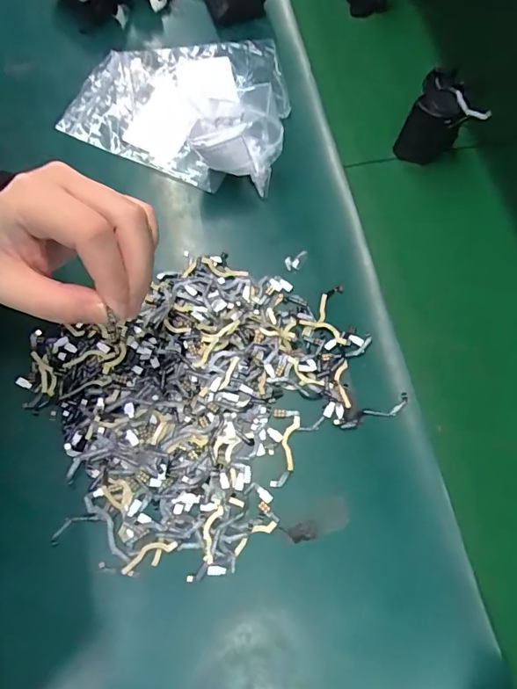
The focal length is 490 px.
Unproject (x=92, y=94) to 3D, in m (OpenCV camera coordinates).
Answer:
(-0.149, -0.225, 0.443)

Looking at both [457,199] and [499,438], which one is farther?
[457,199]

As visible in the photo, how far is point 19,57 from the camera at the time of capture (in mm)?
473

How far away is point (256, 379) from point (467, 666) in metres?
0.220

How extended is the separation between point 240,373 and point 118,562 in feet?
0.482

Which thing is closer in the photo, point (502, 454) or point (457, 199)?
point (502, 454)

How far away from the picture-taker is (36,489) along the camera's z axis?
331mm

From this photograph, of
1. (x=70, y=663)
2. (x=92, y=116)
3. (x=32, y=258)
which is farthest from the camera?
(x=92, y=116)

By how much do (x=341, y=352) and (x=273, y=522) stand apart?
13.0 centimetres

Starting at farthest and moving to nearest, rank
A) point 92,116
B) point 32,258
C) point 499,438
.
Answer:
1. point 92,116
2. point 499,438
3. point 32,258

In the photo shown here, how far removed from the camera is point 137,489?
0.328 m

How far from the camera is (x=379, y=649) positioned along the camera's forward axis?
0.309 metres

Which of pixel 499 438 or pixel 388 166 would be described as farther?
pixel 388 166

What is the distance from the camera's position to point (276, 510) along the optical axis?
329mm

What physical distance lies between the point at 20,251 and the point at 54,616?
22.6 cm

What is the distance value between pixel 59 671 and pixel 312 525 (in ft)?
0.585

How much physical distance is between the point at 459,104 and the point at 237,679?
0.442 metres

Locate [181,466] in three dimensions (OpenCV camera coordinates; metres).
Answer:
(-0.052, 0.082, 0.332)

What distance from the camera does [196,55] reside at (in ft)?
1.544

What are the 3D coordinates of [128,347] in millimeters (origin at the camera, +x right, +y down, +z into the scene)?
(-94, 2, 357)

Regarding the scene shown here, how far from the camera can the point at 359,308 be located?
0.374m

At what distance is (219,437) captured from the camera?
34.0cm

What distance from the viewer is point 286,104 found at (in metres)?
0.445
